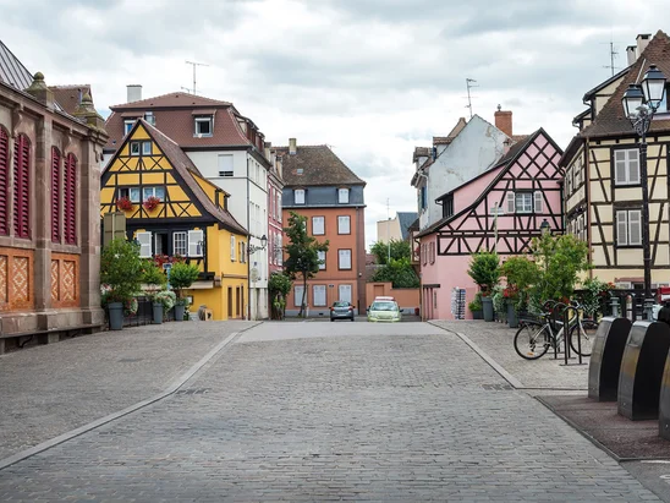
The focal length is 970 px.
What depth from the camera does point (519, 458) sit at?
949cm

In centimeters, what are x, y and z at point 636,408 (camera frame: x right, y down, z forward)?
(359, 186, 1148)

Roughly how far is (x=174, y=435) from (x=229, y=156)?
1956 inches

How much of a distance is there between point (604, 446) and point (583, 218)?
32.7m

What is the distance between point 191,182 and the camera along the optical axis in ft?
172

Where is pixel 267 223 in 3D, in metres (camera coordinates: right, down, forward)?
(-4.86, -2.01, 69.37)

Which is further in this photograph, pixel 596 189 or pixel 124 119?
pixel 124 119

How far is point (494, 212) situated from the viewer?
48.5 metres

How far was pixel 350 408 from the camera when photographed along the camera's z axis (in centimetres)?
1380

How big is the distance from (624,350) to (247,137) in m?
51.1

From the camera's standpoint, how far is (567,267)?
24.5 m

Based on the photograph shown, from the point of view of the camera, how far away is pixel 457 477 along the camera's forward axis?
8535 millimetres

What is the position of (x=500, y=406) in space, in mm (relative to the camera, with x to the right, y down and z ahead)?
(2340, 2193, 13646)

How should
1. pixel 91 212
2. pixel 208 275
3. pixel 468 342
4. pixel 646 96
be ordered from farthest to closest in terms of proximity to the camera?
pixel 208 275 > pixel 91 212 > pixel 468 342 > pixel 646 96

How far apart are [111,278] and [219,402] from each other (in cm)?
1758

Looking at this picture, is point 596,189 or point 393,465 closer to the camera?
point 393,465

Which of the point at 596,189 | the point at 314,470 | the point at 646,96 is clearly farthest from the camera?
the point at 596,189

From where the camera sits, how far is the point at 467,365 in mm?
19658

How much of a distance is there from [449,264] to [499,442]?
43.4 meters

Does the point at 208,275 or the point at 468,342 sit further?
the point at 208,275

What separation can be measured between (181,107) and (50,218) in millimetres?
34199

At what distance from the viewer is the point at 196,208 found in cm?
5159

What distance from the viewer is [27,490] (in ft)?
26.9
